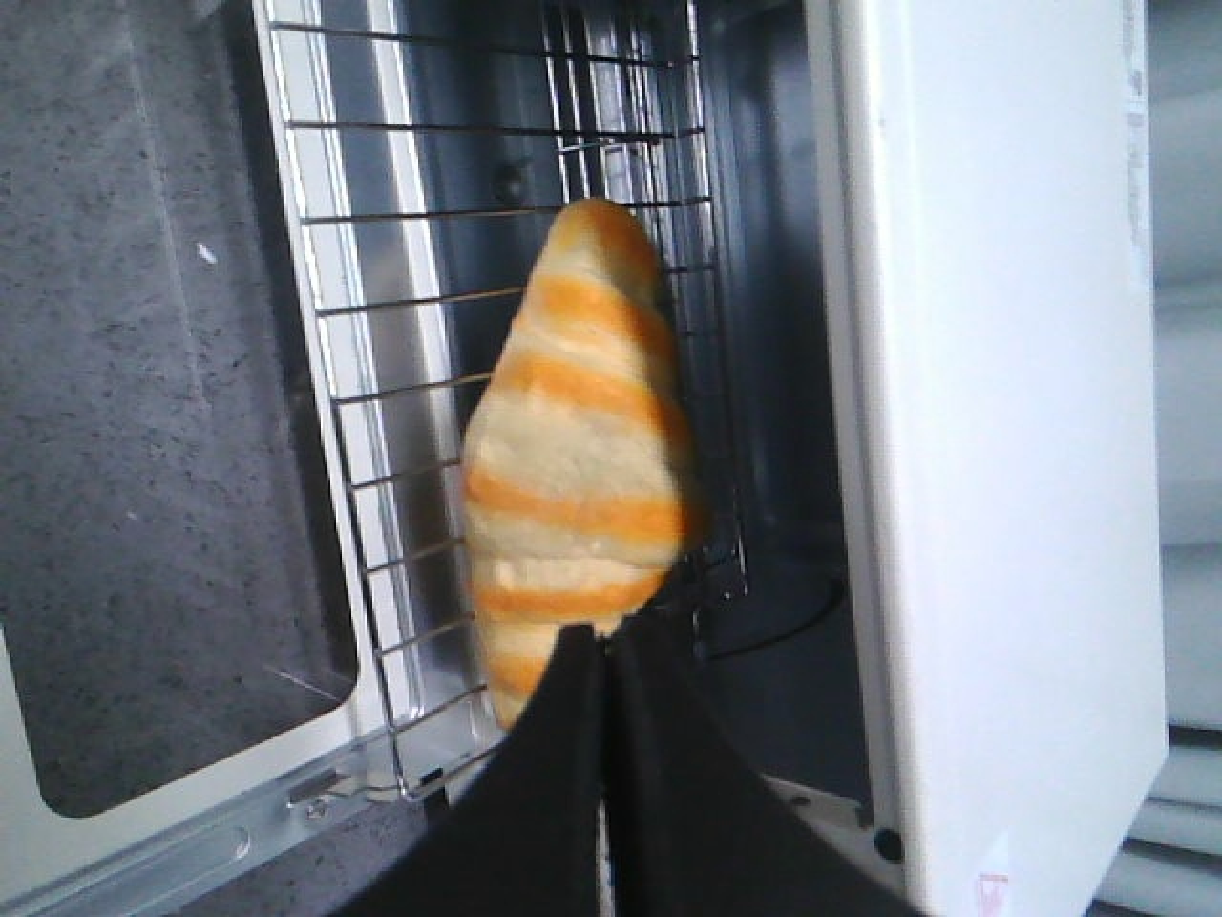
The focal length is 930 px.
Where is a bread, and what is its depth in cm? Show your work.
Position in the image: (579, 486)
Edge pixels: (464, 474), (692, 444)
Apparent size = √((692 - 464)² + (474 - 444)²) = 230 px
Real size ≈ 6.6 cm
Depth = focal length · real size / apparent size = 930 · 6.6 / 230 = 26.7 cm
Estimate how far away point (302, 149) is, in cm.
26.7
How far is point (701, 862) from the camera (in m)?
0.066
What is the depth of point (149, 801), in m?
0.241
